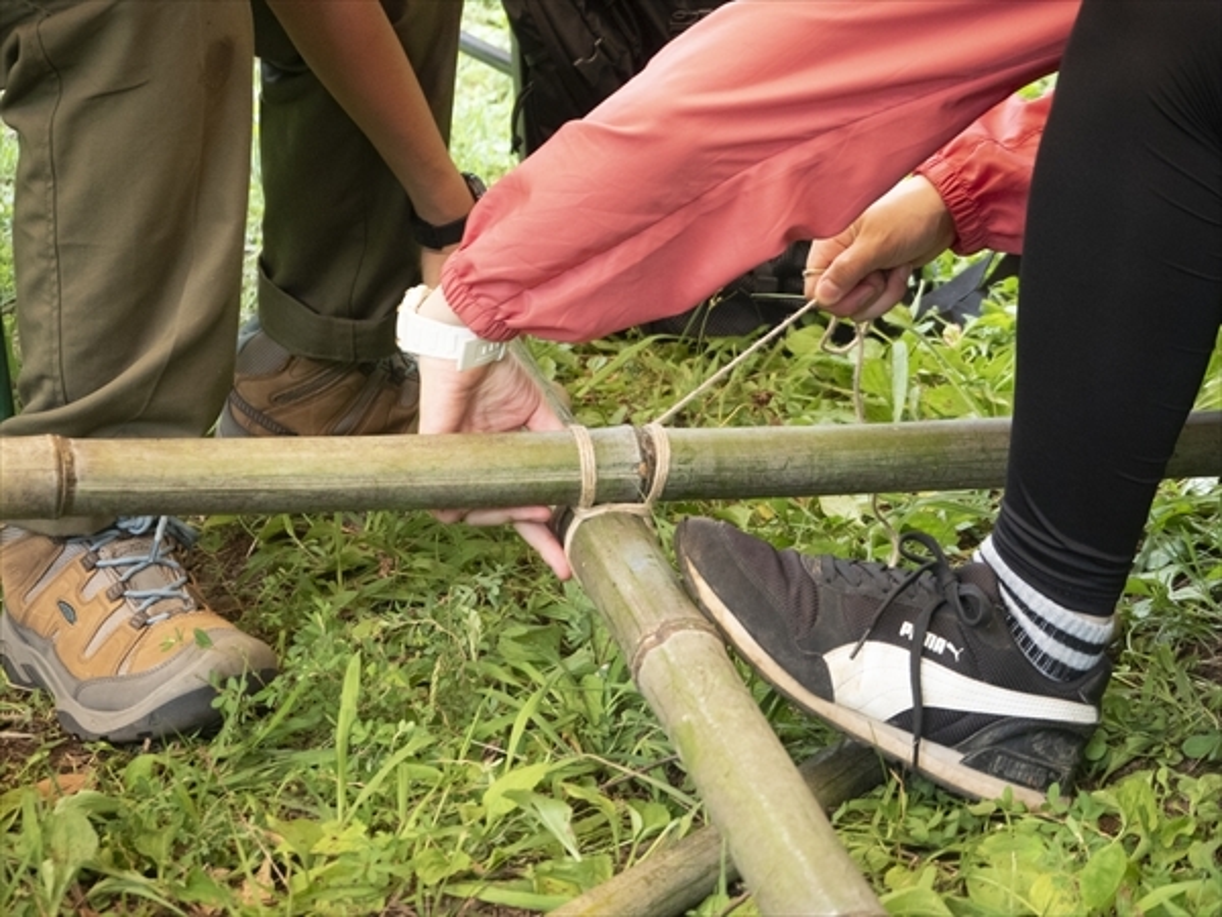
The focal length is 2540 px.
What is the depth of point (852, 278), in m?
1.645
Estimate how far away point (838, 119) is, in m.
1.431
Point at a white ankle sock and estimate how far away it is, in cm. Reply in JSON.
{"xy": [1047, 624], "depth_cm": 146.4}
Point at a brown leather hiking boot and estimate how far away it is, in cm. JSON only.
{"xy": [318, 396], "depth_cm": 195.5}
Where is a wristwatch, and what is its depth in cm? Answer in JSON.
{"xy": [442, 337], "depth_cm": 148.9}
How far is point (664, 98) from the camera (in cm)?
139.4
